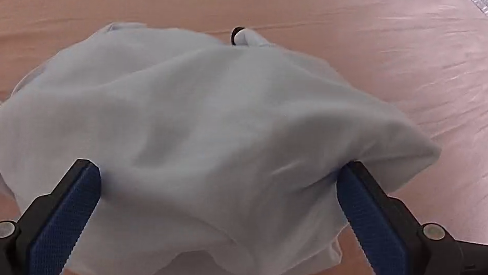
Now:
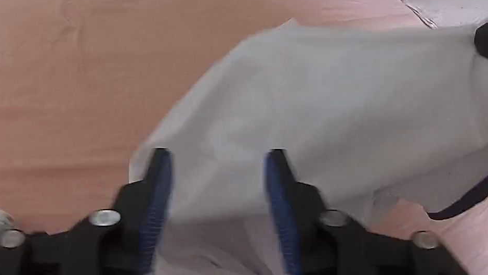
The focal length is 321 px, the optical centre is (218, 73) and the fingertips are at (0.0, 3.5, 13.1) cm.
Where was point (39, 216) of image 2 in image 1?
out of view
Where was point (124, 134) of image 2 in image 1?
[69, 10]
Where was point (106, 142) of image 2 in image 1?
[49, 16]
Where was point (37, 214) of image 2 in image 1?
out of view
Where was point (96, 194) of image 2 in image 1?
[26, 57]
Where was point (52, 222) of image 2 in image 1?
out of view
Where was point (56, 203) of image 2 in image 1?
out of view
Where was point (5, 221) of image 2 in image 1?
out of view
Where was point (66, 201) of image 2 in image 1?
out of view
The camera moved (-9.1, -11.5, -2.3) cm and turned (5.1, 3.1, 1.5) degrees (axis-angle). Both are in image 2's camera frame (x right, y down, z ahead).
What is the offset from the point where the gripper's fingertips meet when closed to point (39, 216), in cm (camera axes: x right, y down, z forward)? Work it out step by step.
In image 1: out of view, so can't triangulate
Depth by eye ≈ 27.7 cm
Right of the camera ≈ -18.9 cm
Down from the camera ≈ 15.1 cm
Offset = (right, down, depth) - fingertips = (-18.9, 15.1, 27.7) - (0.0, 3.5, 13.1) = (-18.9, 11.6, 14.6) cm
Between the fingers? no
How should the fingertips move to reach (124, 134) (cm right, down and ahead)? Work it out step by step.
In image 1: (69, 10)
Lens distortion: too large to triangulate
Depth by eye ≈ 37.1 cm
Right of the camera ≈ -11.3 cm
Down from the camera ≈ 7.3 cm
Offset = (right, down, depth) - fingertips = (-11.3, 7.3, 37.1) - (0.0, 3.5, 13.1) = (-11.3, 3.8, 24.0) cm
Between the fingers? no
